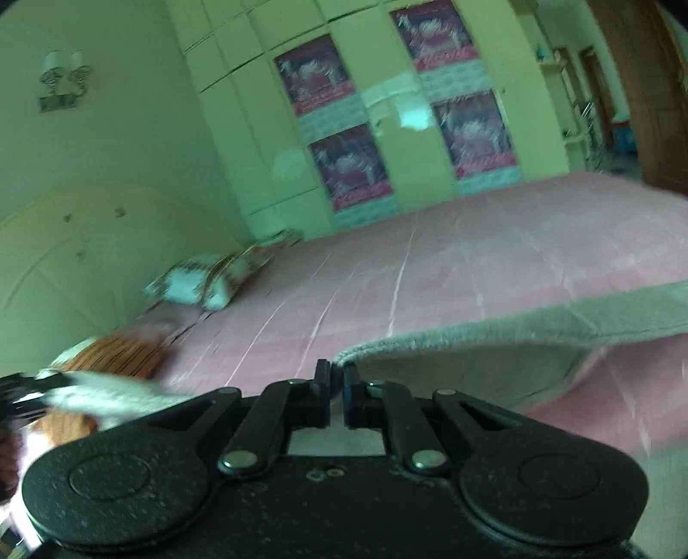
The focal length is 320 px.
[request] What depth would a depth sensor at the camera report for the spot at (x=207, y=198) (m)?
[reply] 1.72 m.
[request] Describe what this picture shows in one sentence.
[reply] A black gripper is in front of a large bed with a pink cover, in a bedroom with pale cabinets that have four posters on them.
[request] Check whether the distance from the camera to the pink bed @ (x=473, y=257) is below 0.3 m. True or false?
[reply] False.
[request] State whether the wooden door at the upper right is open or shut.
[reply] Open
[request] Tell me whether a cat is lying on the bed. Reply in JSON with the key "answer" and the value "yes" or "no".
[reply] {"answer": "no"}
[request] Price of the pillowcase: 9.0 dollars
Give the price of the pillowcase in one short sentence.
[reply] The pillowcase costs 9.0 dollars.
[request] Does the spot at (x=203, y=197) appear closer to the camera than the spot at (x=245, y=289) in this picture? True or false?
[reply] False.
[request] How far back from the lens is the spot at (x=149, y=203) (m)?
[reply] 1.29 m.
